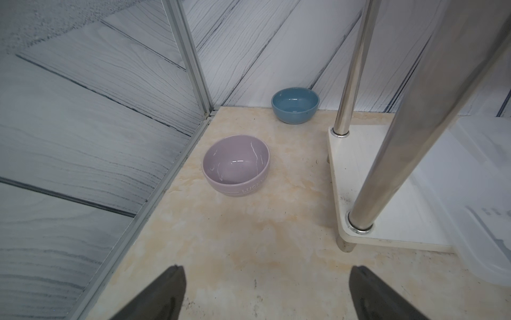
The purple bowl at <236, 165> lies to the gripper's left.
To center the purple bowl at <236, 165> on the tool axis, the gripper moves 5 centimeters left and 6 centimeters down.
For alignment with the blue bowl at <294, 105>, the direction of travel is right.
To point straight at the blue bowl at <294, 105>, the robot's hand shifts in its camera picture up.
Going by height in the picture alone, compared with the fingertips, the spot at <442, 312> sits lower.
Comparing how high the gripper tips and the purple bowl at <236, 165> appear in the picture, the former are lower.
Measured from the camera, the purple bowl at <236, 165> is 34 centimeters away.
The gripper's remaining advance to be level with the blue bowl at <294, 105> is 43 centimeters.
